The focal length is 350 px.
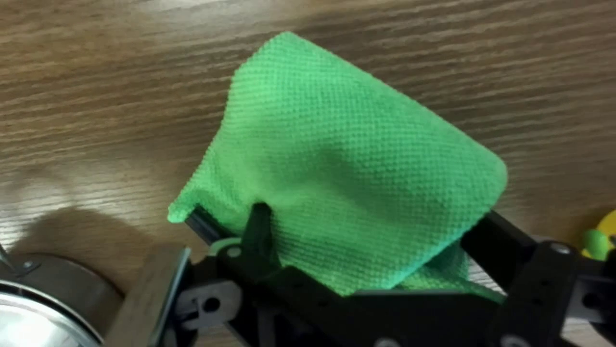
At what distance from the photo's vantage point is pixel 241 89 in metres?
0.135

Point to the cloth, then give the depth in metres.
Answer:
[337, 159], 0.126 metres

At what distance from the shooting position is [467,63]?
0.143m

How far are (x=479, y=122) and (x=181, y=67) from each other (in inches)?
5.05

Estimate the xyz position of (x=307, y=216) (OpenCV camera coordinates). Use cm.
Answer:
(-0.1, 1.6, 13.7)

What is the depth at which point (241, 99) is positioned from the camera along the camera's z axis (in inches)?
5.34

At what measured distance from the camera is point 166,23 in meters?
0.143

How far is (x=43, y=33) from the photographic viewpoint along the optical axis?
0.147 m

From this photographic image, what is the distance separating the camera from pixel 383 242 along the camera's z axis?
12.4 centimetres

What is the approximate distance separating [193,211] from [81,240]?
0.068 meters

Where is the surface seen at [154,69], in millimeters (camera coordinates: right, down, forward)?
(-66, -44, 149)

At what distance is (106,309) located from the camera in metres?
0.171

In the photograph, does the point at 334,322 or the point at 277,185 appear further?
the point at 277,185

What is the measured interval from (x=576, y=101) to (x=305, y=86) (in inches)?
4.46

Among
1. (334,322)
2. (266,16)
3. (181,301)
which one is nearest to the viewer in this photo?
(334,322)

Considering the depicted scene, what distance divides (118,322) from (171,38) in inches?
4.35

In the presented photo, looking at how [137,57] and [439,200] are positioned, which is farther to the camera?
[137,57]

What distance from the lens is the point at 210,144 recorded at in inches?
6.25
